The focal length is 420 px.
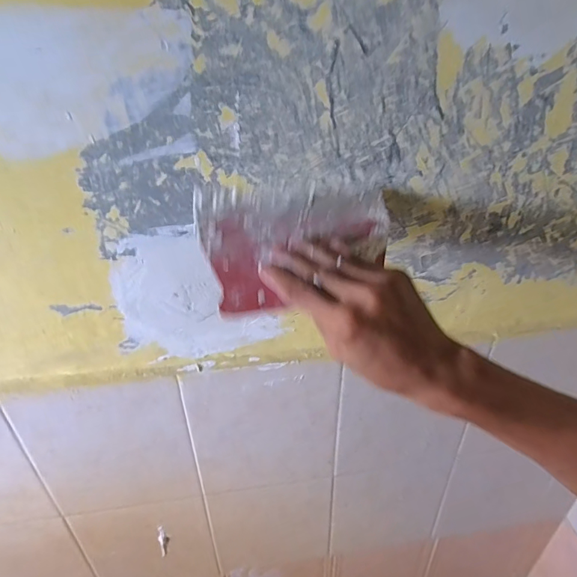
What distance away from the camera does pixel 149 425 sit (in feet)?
1.754

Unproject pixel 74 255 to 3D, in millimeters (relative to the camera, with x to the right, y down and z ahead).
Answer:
(-205, -31, 400)

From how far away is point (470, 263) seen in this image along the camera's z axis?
1.560 ft

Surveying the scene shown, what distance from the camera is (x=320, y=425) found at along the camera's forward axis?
579 millimetres

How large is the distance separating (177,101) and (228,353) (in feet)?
0.914

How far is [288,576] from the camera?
0.818 m

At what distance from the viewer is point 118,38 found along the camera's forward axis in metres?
0.311

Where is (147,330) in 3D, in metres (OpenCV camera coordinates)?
(-0.156, 0.046, 0.462)

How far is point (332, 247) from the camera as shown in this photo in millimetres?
346

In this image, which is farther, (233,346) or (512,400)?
(233,346)

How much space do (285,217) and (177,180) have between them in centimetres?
10.3

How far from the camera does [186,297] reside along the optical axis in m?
0.446

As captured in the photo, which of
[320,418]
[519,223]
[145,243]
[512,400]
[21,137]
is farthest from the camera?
[320,418]

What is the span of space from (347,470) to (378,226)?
1.439ft

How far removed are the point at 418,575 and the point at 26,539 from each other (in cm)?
78.0

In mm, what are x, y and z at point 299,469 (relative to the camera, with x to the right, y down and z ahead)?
(16, 275, 635)

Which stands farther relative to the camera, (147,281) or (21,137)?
(147,281)

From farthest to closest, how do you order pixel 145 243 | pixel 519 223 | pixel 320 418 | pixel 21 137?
1. pixel 320 418
2. pixel 519 223
3. pixel 145 243
4. pixel 21 137

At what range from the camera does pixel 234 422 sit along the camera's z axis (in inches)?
21.73

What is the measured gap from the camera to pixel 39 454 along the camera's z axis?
1.757 ft

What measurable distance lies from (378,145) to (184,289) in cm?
24.1

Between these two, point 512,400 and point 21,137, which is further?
point 21,137

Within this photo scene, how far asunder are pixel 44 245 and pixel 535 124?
1.571 feet
